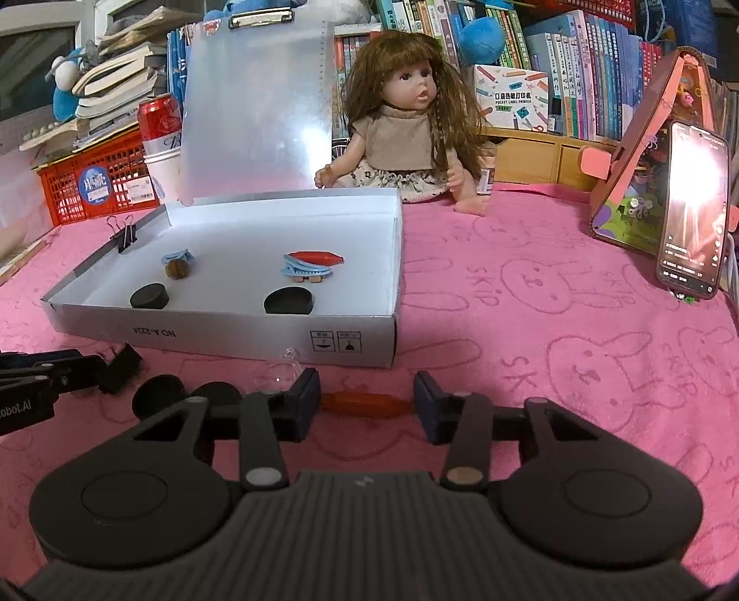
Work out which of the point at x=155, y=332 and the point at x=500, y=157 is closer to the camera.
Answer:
The point at x=155, y=332
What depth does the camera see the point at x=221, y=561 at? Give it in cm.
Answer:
About 3.4 cm
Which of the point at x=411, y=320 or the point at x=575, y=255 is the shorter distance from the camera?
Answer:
The point at x=411, y=320
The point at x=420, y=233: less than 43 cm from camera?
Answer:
Yes
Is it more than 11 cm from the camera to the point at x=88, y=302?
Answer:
Yes
